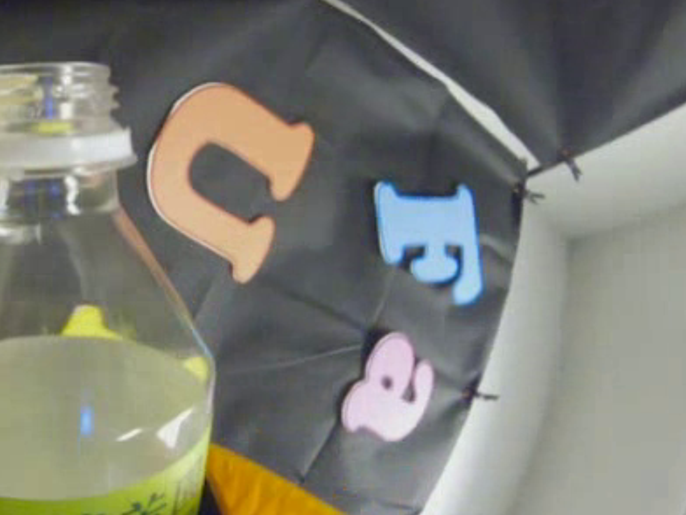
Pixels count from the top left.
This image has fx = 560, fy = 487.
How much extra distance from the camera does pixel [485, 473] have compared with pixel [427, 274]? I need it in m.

Approximately 0.39m.

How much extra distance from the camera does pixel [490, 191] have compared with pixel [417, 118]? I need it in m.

Approximately 0.18m.

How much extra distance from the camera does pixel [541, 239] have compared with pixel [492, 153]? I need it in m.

Approximately 0.34m.

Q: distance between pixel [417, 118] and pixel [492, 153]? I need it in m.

It's about 0.31m.

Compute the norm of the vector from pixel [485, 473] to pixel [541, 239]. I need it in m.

approx 0.81m

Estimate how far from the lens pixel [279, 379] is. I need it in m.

Close to 0.95m.

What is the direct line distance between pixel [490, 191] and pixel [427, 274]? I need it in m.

Around 0.34m.

